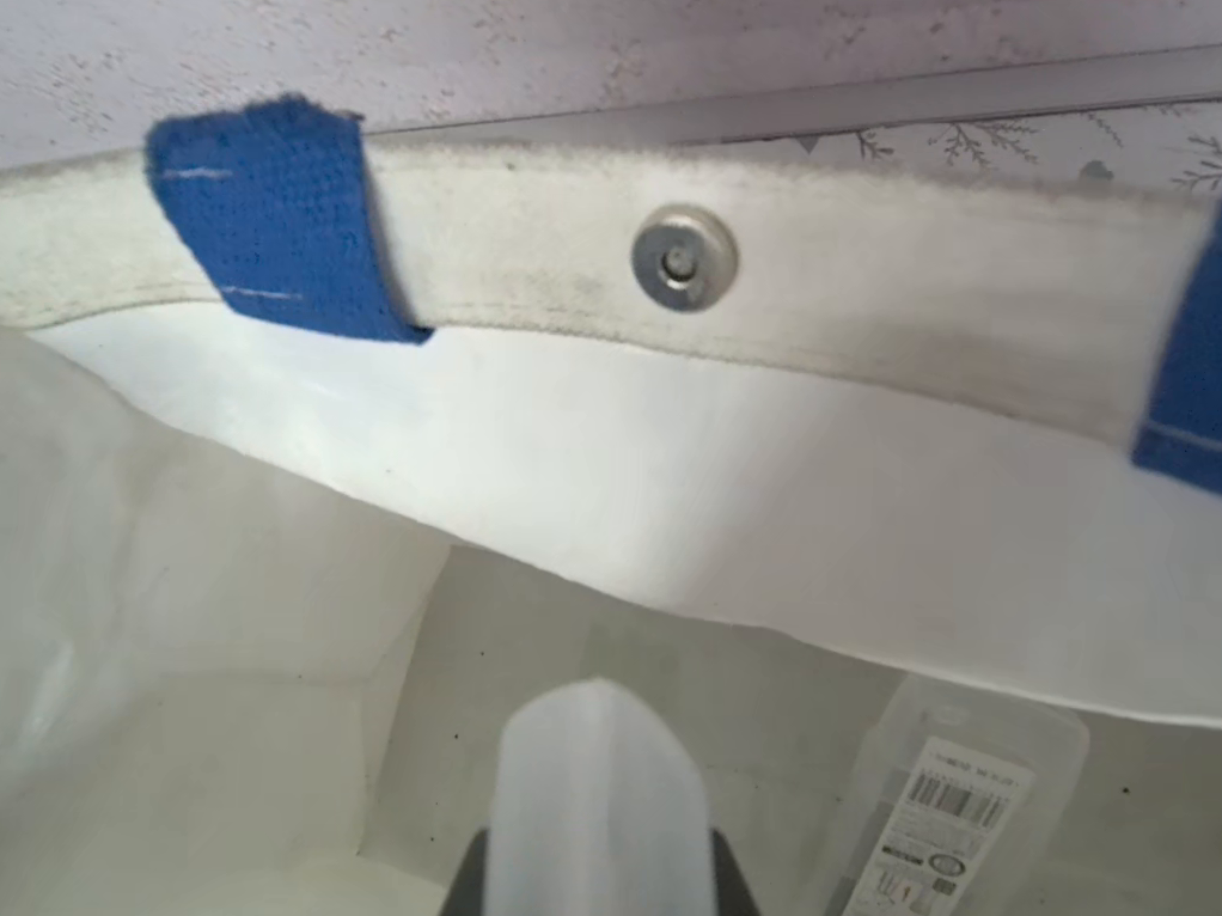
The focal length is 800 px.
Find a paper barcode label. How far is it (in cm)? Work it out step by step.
Location: (963, 789)
Edge pixels: (870, 847), (959, 902)
Apparent size = sqrt((959 - 870)^2 + (902 - 847)^2) = 105 px
Actual size ≈ 2.7 cm
Depth = focal length * actual size / apparent size = 800 * 2.7 / 105 = 20.6 cm
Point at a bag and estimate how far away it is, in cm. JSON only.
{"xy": [23, 814], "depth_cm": 16.3}
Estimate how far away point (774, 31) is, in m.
0.352
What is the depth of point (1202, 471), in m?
0.095
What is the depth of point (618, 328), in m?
0.122
